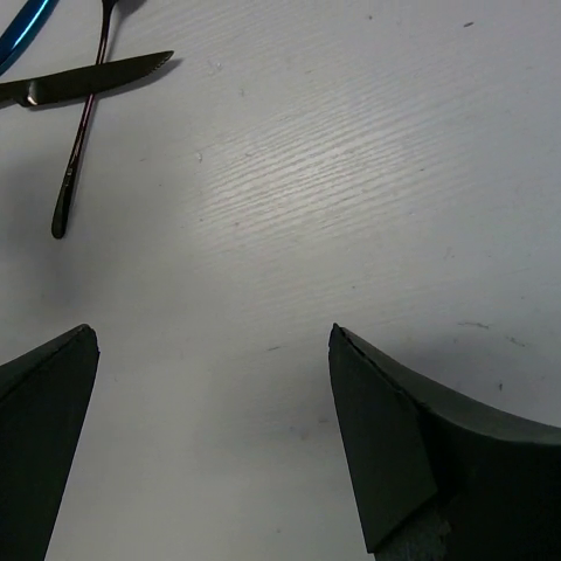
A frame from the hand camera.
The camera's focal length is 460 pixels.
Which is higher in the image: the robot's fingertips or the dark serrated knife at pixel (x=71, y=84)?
The dark serrated knife at pixel (x=71, y=84)
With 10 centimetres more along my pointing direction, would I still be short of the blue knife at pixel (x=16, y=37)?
Yes
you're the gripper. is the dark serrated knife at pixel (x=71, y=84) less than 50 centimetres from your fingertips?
Yes
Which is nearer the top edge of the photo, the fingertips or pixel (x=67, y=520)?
The fingertips
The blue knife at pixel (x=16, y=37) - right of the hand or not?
No
